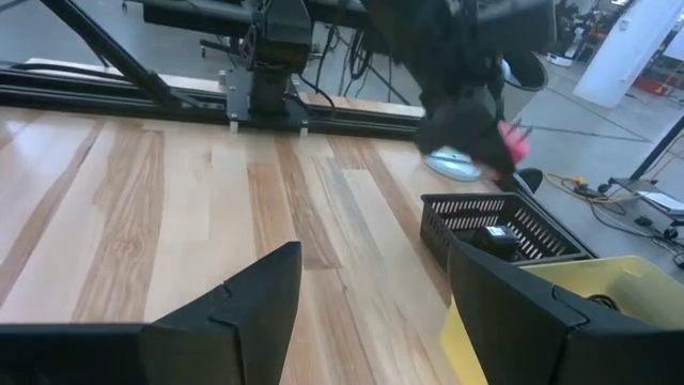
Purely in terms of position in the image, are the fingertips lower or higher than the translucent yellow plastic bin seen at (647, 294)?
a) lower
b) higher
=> b
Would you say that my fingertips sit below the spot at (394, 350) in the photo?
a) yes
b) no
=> b
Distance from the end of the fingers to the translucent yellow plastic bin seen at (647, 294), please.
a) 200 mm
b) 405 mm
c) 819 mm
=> b
